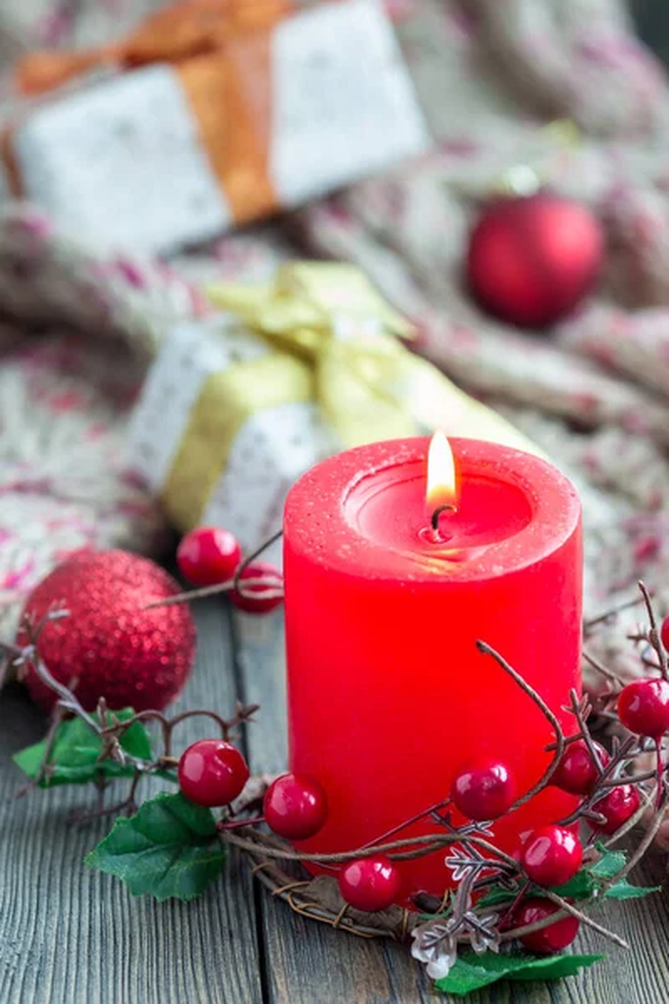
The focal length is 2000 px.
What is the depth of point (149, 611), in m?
0.526
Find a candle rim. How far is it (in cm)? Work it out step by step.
Position in the image: (425, 568)
Opposite edges: (288, 514), (579, 507)
Apparent span = sqrt((579 - 288)^2 + (514 - 507)^2) = 291 px
Real span ≈ 6.8 cm
Distance = focal length * real span / apparent span = 2000 * 6.8 / 291 = 46.7 cm
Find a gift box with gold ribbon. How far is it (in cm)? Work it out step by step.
Position in the image: (286, 397)
Opposite edges: (129, 450), (413, 353)
Apparent span = sqrt((413 - 129)^2 + (450 - 353)^2) = 300 px
Real span ≈ 9.3 cm
Distance = focal length * real span / apparent span = 2000 * 9.3 / 300 = 62.0 cm
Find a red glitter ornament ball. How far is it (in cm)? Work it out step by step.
Position in the image: (112, 631)
Opposite edges: (47, 576), (179, 690)
Apparent span = sqrt((179 - 47)^2 + (690 - 576)^2) = 174 px
Real span ≈ 4.6 cm
Distance = focal length * real span / apparent span = 2000 * 4.6 / 174 = 52.9 cm
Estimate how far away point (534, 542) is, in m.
0.453
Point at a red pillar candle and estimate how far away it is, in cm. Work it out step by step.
Position in the image: (425, 633)
Opposite edges: (405, 897), (452, 442)
Apparent span = sqrt((452 - 405)^2 + (897 - 442)^2) = 457 px
Real span ≈ 10.5 cm
Distance = focal length * real span / apparent span = 2000 * 10.5 / 457 = 46.0 cm
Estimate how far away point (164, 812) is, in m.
0.474
